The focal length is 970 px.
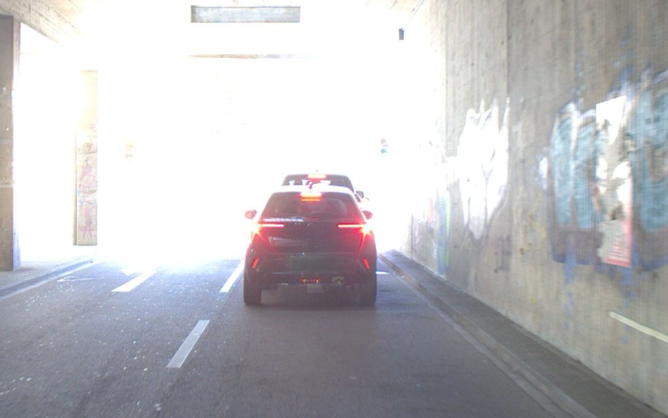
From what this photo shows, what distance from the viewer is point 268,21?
20.9 meters

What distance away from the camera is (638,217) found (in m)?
6.89

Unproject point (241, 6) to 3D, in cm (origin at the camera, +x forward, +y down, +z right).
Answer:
(1881, -372, -177)

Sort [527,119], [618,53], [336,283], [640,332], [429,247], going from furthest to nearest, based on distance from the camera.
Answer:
[429,247] → [336,283] → [527,119] → [618,53] → [640,332]

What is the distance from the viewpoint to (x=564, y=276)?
8.87m

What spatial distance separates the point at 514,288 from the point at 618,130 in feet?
12.4

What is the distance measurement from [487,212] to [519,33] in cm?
259

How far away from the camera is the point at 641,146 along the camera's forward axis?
6.79 metres

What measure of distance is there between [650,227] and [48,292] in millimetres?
10023

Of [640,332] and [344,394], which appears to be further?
[344,394]

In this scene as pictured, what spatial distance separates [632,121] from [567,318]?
2.26 meters

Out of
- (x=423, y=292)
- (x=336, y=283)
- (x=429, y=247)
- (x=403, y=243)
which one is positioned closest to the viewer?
(x=336, y=283)

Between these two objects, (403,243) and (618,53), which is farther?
(403,243)

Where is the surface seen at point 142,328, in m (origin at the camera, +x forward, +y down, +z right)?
(10.81, 1.25, -2.10)

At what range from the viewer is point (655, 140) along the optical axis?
651 centimetres

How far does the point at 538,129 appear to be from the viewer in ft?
32.3

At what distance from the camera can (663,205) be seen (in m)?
6.36

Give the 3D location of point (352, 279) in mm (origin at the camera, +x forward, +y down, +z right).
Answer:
(12478, 856, 236)

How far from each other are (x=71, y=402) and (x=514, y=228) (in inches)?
220

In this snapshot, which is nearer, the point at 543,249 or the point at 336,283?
the point at 543,249

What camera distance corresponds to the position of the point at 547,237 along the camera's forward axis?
944 cm

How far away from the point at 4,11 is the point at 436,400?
1144 centimetres

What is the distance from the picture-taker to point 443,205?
16.2 m
